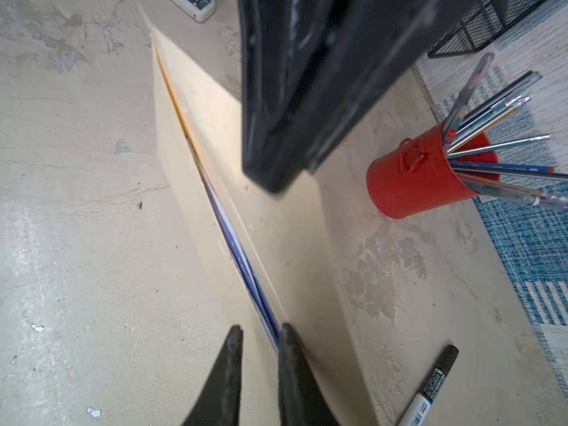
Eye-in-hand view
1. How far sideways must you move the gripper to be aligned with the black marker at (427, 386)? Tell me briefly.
Roughly 0.21 m to the right for the black marker at (427, 386).
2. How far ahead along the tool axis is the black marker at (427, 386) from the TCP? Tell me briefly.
Roughly 0.12 m ahead of the tips.
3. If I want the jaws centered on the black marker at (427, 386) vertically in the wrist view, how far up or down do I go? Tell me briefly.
About 0.25 m down.
